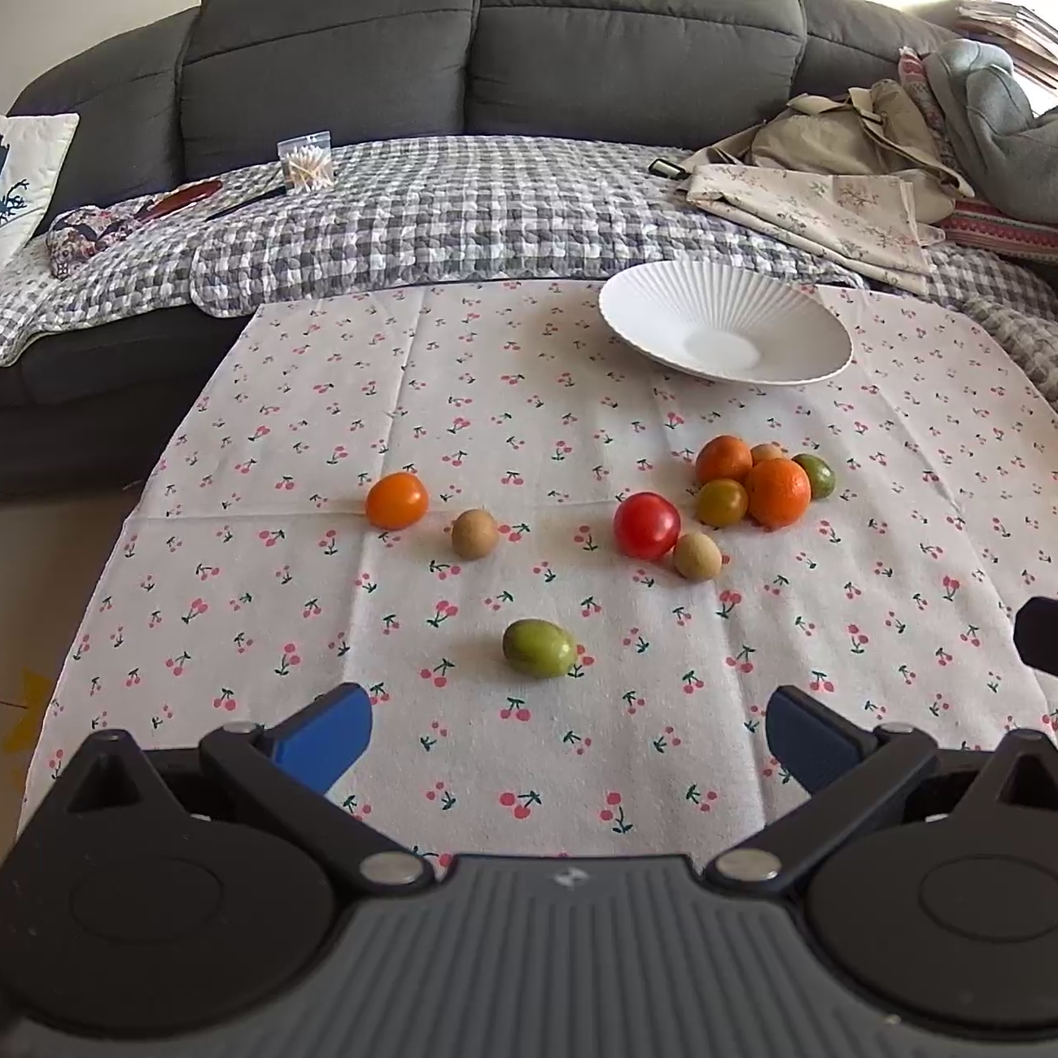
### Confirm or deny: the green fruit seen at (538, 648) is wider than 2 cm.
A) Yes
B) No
A)

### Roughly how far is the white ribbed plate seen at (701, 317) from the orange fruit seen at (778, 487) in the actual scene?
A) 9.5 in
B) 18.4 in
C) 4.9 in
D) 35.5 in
A)

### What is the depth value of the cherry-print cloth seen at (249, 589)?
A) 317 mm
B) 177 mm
A)

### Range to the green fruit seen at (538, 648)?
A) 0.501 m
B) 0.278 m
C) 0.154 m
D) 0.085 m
B)

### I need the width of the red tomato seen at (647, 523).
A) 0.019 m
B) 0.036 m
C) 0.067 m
B)

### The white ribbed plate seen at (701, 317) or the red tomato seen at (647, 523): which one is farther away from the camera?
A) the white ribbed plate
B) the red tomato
A)

